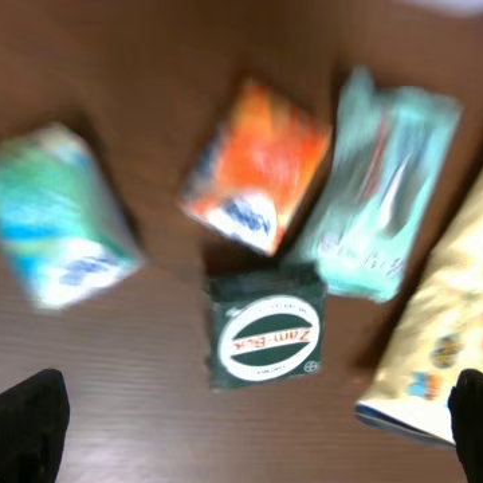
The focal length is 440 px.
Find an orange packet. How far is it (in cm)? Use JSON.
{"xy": [250, 179], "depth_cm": 21.9}
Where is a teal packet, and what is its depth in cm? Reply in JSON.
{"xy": [32, 188], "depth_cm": 19.0}
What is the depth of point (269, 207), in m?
0.223
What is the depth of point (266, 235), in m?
0.226
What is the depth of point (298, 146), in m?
0.225
